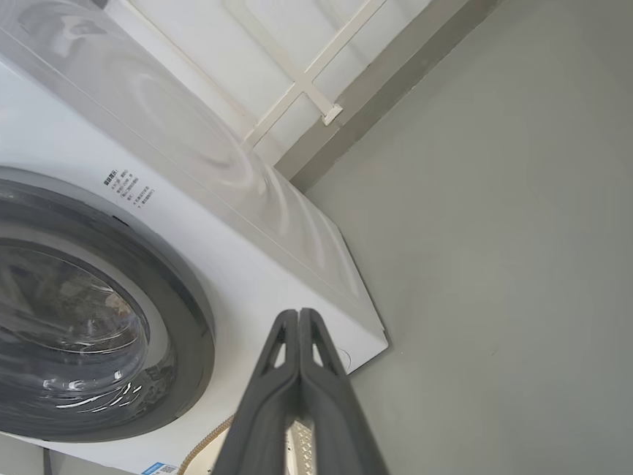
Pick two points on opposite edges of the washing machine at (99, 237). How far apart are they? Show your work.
True span ≈ 63.1 cm
Edges: (37, 443), (154, 59)
Apparent span = √((154 − 37)² + (443 − 59)²) = 401 px
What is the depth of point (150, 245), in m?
0.390
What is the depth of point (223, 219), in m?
0.411
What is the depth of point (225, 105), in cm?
108.8
